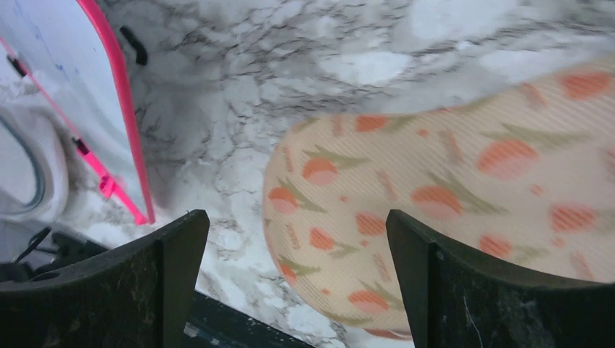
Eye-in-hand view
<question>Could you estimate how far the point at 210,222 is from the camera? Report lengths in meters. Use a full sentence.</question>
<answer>As far as I can tell, the point at 210,222 is 0.368m from the camera.</answer>
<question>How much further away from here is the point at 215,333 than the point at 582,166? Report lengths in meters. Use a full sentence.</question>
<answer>Subtracting the depth of the point at 582,166 from that of the point at 215,333 gives 0.243m.</answer>
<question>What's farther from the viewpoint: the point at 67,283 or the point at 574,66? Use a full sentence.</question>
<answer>For the point at 67,283 versus the point at 574,66, the deeper object is the point at 574,66.</answer>
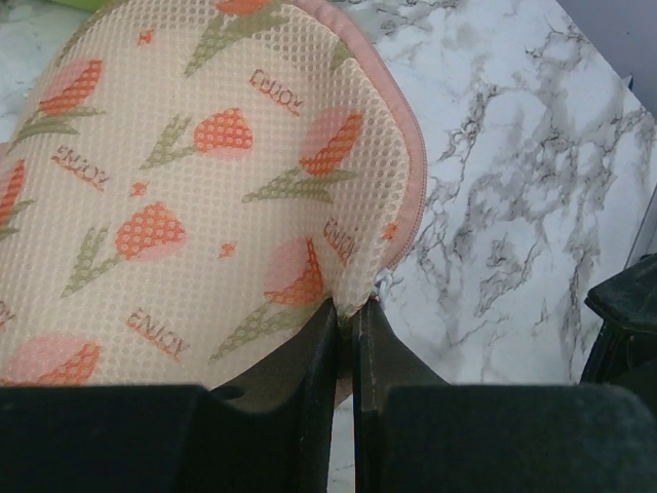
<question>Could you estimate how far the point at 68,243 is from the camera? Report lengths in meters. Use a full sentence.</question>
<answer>As far as I can tell, the point at 68,243 is 0.159m from the camera.</answer>
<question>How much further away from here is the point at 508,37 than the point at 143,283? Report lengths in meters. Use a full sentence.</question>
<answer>Subtracting the depth of the point at 143,283 from that of the point at 508,37 gives 0.237m.</answer>
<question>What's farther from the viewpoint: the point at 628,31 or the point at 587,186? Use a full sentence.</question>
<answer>For the point at 628,31 versus the point at 587,186, the deeper object is the point at 628,31.</answer>
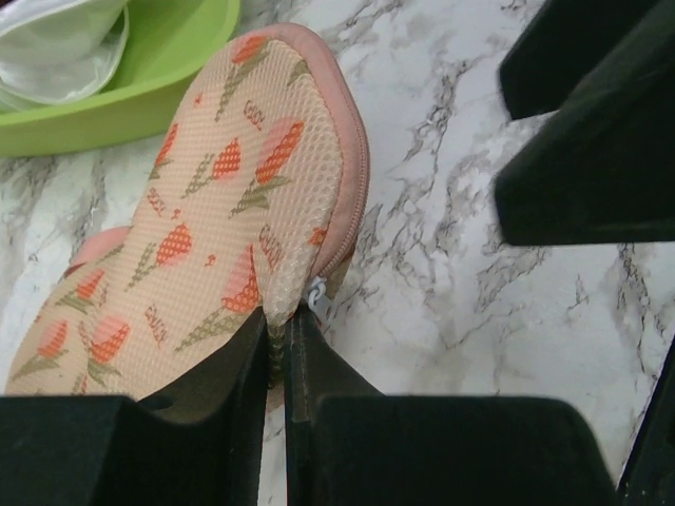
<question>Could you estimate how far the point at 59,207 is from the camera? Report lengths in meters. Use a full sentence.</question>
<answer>As far as I can tell, the point at 59,207 is 0.339m from the camera.</answer>
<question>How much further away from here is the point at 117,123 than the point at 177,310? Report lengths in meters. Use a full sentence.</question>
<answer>Subtracting the depth of the point at 177,310 from that of the point at 117,123 gives 0.141m.</answer>
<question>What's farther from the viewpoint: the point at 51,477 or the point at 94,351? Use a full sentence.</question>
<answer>For the point at 51,477 versus the point at 94,351, the deeper object is the point at 94,351.</answer>
